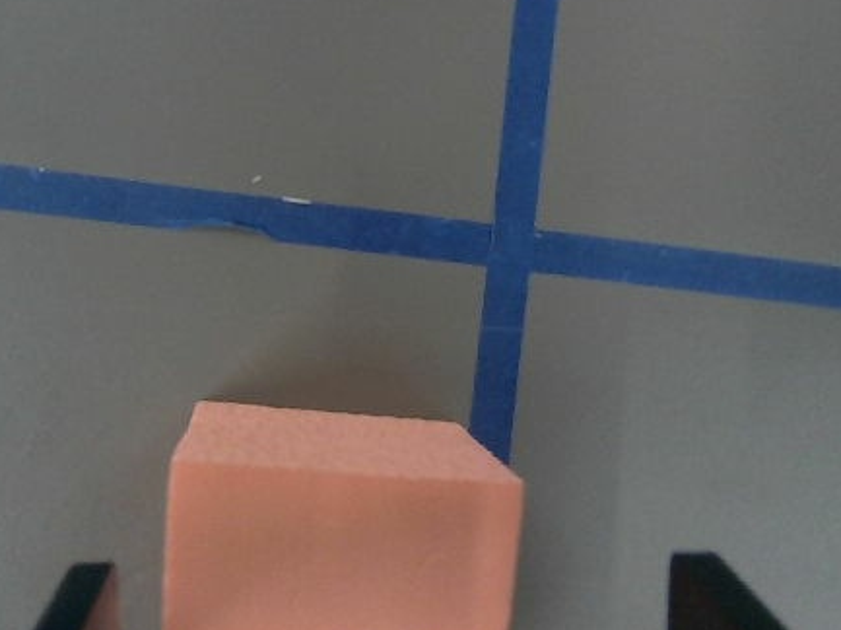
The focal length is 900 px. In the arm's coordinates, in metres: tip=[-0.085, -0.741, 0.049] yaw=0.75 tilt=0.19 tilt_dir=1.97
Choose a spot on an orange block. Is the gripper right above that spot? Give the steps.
Orange block: at (340, 543)
Where the gripper would land: (387, 578)
Offset right in the picture ≈ -0.010 m
Offset up in the picture ≈ 0.010 m
Picture right, in the arm's axes = (cos(yaw), sin(yaw)) = (cos(0.75), sin(0.75)) = (0.732, 0.682)
Picture up, in the arm's axes = (-sin(yaw), cos(yaw)) = (-0.682, 0.732)
Move = offset right × picture right + offset up × picture up = -0.010 × (0.732, 0.682) + 0.010 × (-0.682, 0.732) = (-0.014, 0.000) m
New position = tip + move = (-0.085, -0.741) + (-0.014, 0.000) = (-0.099, -0.741) m
Length of the move = √((-0.014)² + 0.000²) = 0.014 m
Lined up (within 0.02 m)? 0.014 < 0.02, so yes
